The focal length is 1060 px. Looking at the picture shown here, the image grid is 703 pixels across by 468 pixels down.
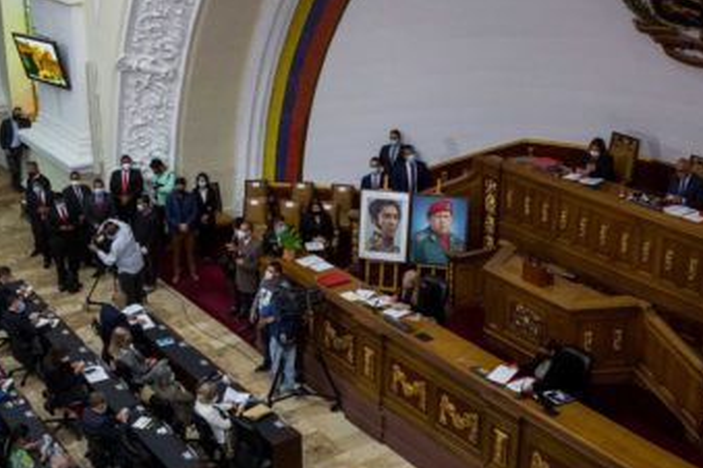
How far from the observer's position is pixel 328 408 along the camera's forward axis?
10852 millimetres

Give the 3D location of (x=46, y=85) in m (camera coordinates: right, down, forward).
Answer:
(-4.78, -2.32, 16.22)

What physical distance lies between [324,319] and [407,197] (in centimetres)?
221

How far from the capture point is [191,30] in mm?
13828

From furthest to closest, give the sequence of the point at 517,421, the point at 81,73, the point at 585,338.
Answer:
1. the point at 81,73
2. the point at 585,338
3. the point at 517,421

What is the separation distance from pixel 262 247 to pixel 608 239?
3859mm

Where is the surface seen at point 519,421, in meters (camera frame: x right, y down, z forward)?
(1.32, 1.49, 8.70)

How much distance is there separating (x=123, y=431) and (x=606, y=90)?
23.2 ft

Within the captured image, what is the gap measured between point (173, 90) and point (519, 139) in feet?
15.4

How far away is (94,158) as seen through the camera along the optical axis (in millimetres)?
15560

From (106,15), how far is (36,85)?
270cm

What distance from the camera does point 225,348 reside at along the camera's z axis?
39.6ft

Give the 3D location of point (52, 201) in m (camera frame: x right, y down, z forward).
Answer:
(-3.88, -0.42, 13.54)

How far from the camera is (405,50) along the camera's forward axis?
47.2 ft

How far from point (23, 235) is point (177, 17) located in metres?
4.19

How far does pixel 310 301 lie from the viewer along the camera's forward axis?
417 inches

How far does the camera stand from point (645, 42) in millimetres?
12117

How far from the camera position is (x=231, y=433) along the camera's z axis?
951 cm

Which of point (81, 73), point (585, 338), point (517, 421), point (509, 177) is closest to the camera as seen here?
point (517, 421)

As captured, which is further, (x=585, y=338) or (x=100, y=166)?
(x=100, y=166)

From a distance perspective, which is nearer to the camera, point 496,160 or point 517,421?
point 517,421

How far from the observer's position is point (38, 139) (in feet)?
54.1
